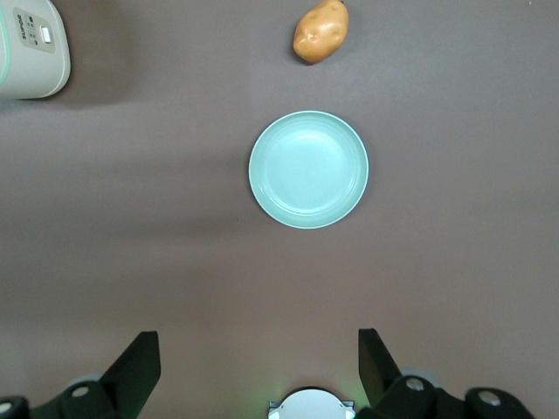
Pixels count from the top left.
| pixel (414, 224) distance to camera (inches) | 24.0 |
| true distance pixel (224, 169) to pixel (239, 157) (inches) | 1.4 |
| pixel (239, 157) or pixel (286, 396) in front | pixel (239, 157) |
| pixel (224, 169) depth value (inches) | 23.0 |
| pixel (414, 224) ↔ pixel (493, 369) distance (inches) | 15.0 |
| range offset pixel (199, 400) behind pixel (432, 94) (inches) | 7.2 |
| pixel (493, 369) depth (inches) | 27.6 |
